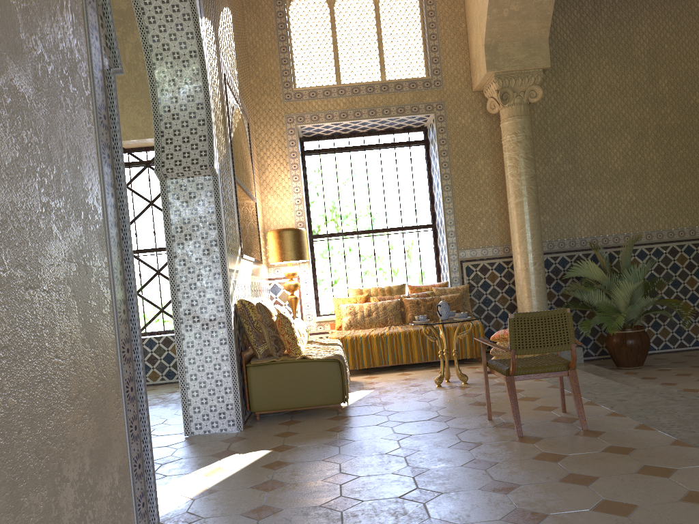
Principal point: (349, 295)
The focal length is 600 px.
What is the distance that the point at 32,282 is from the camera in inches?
102

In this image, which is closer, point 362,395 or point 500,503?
point 500,503

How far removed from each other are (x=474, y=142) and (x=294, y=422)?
24.6 ft

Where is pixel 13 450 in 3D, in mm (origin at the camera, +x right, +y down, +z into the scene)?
(-1293, 596, 2324)

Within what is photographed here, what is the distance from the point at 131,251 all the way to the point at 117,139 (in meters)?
0.71

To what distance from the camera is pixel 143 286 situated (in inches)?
495

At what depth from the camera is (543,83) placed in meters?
12.4

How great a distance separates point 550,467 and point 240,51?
30.4 ft

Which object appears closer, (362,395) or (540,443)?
(540,443)

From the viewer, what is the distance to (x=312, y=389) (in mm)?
7675

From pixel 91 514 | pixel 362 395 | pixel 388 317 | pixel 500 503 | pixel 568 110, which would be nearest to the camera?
pixel 91 514

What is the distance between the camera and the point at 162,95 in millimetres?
7193

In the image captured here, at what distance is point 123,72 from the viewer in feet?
13.1

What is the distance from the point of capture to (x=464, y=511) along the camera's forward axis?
13.7ft

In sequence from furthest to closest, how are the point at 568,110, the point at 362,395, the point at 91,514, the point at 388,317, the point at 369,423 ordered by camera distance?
the point at 568,110, the point at 388,317, the point at 362,395, the point at 369,423, the point at 91,514

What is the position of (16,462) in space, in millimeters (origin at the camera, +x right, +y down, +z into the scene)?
(-1288, 646, 2335)

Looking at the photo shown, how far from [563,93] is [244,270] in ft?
25.8

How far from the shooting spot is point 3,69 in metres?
2.52

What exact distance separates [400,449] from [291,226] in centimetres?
723

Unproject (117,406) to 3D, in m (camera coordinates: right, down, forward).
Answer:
(-1.32, 0.63, 3.43)

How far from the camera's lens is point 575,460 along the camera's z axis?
5032mm

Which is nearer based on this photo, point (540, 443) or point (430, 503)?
point (430, 503)

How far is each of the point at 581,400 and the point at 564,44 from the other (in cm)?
911
